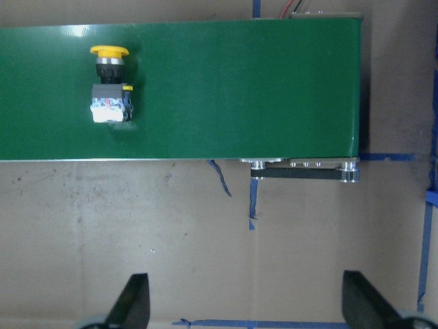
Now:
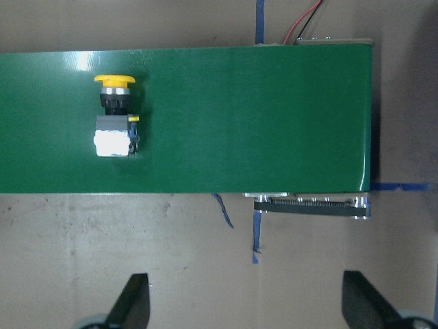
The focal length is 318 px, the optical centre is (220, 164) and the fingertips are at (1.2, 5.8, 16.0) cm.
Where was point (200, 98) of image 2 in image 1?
[189, 69]
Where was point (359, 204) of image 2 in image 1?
[348, 168]
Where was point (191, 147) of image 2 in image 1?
[181, 116]
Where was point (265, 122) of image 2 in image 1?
[251, 92]
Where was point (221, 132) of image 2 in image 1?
[209, 101]
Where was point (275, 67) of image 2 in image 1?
[261, 40]
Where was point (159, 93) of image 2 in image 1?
[152, 65]
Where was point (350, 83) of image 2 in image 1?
[338, 55]
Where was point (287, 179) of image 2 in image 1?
[272, 145]
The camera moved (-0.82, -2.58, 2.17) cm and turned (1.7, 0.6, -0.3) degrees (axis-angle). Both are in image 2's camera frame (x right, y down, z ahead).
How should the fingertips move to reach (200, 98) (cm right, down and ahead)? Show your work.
Same point in image 1: (189, 69)
Lens distortion: small
Without the rotation = (189, 69) rotated by (-1.7, -0.6, 0.3) degrees = (186, 79)
Parallax in y = 79 − 98 = -19 px
Pixels from centre = 79 − 164 = -85 px
Depth = (focal length × move down − pixels from centre × move ahead) ÷ parallax = (318 × (-2.58) − (-85) × 2.17) ÷ (-19) = (-820.44 − (-184.45)) ÷ (-19) = -635.99 ÷ (-19) = 33.5 cm
Right of the camera = (x − centre x) × depth ÷ focal length = (200 − 220) × 33.5 ÷ 318 = -2.1 cm
Down from the camera = (y − centre y) × depth ÷ focal length = (98 − 164) × 33.5 ÷ 318 = -7.0 cm
Offset = (right, down, depth) − fingertips = (-2.1, -7.0, 33.5) − (1.2, 5.8, 16.0) = (-3.3, -12.8, 17.5) cm
Between the fingers? no
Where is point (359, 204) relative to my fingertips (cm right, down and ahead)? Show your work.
Same point in image 1: (348, 168)
Lens distortion: small
Without the rotation = (348, 168) rotated by (-1.7, -0.6, 0.3) degrees = (344, 178)
Parallax in y = 178 − 204 = -26 px
Pixels from centre = 178 − 164 = 14 px
Depth = (focal length × move down − pixels from centre × move ahead) ÷ parallax = (318 × (-2.58) − 14 × 2.17) ÷ (-26) = (-820.44 − 30.38) ÷ (-26) = -850.82 ÷ (-26) = 32.7 cm
Right of the camera = (x − centre x) × depth ÷ focal length = (359 − 220) × 32.7 ÷ 318 = 14.3 cm
Down from the camera = (y − centre y) × depth ÷ focal length = (204 − 164) × 32.7 ÷ 318 = 4.1 cm
Offset = (right, down, depth) − fingertips = (14.3, 4.1, 32.7) − (1.2, 5.8, 16.0) = (13.1, -1.7, 16.7) cm
Between the fingers? no
